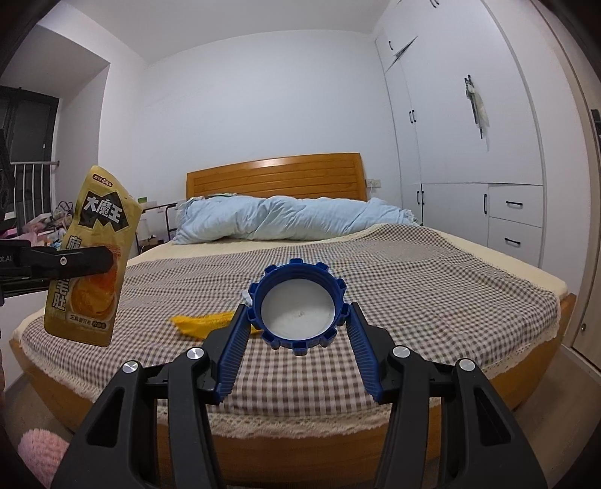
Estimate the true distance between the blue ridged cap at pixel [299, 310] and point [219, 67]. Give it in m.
2.85 meters

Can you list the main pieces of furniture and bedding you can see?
Bed, wooden headboard, checkered cover, light blue quilt, white wardrobe

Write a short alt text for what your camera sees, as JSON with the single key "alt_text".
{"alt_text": "A gripper holds a blue ridged ring with a white center in front of a bed with a checkered cover, while another gripper at the left holds a gold packet."}

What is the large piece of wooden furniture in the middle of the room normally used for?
Sleeping

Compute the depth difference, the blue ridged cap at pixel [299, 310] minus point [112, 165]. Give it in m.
-1.68 meters

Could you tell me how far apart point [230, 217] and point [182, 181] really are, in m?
1.27 meters

